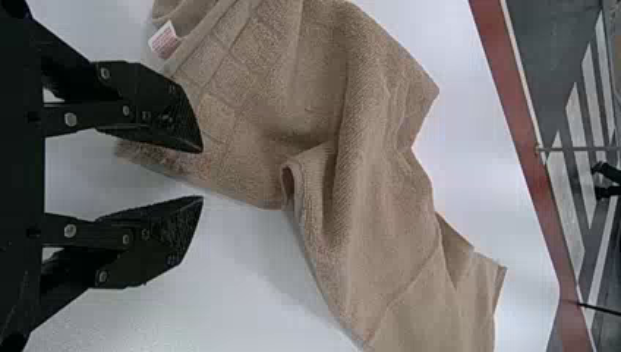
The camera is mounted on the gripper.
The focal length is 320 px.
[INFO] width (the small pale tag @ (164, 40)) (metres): 0.02
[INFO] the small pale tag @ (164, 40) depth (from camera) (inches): 8
